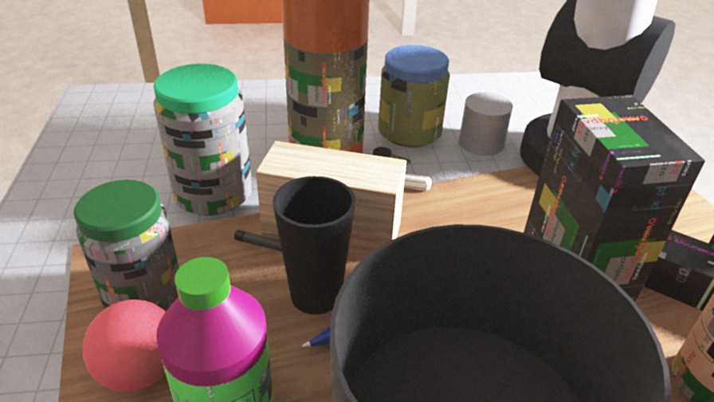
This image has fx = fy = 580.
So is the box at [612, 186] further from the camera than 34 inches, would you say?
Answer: nope
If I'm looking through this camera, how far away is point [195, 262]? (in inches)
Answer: 13.4
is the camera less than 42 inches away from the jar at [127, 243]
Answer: yep
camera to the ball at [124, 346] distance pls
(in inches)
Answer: 15.8
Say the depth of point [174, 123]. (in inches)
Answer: 21.0
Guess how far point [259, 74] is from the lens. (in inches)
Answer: 112.9
